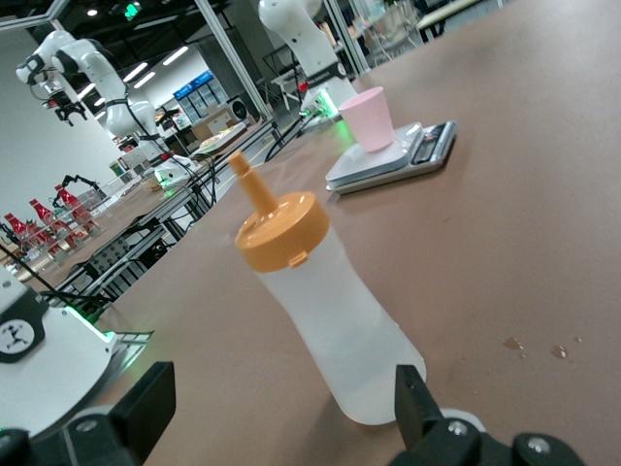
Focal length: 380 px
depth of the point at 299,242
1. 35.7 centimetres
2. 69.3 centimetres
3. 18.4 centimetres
3. 18.4 centimetres
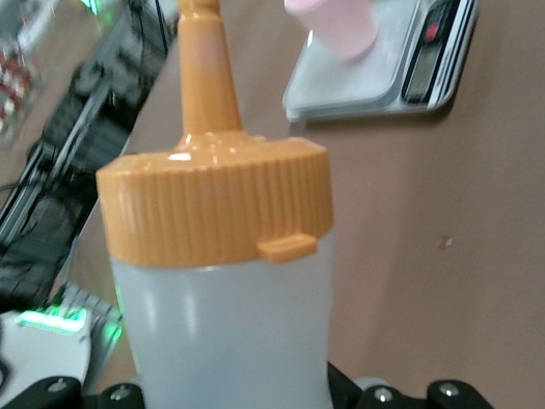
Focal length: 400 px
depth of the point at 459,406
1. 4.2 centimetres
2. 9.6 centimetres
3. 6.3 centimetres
2. 9.6 centimetres
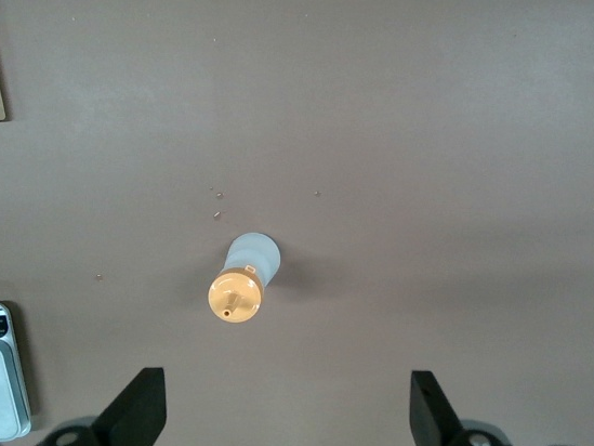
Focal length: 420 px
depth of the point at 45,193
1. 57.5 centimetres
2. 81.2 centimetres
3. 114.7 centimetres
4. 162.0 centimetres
1. 57.5 centimetres
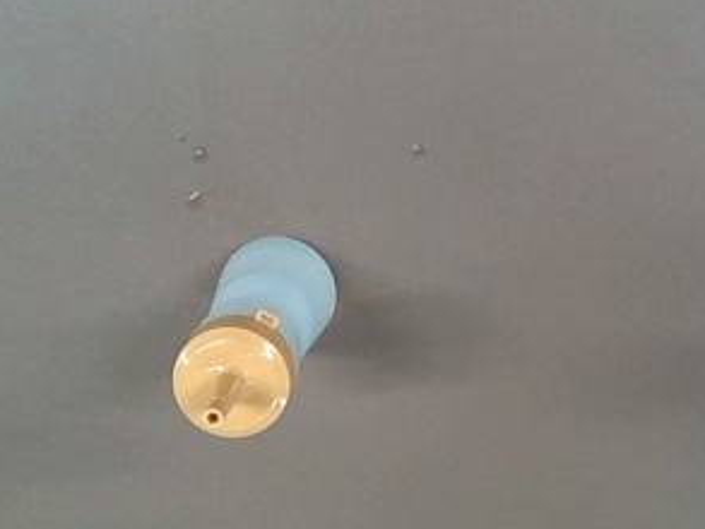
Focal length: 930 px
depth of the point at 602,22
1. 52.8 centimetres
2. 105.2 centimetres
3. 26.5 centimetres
1. 52.8 centimetres
